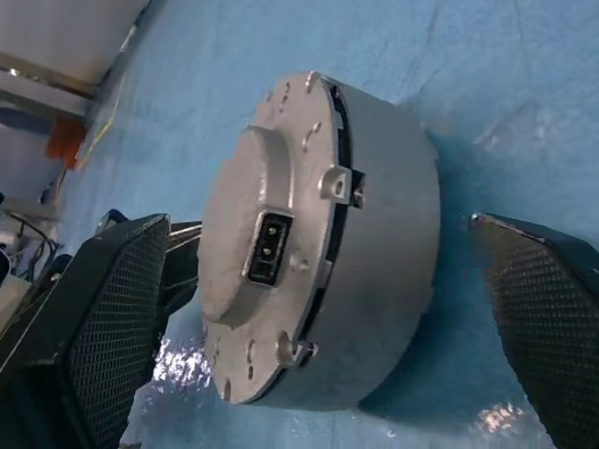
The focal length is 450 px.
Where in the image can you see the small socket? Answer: [264, 243]
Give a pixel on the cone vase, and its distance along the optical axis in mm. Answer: I don't see any cone vase in this image.
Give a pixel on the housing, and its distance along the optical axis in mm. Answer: [388, 246], 99 mm
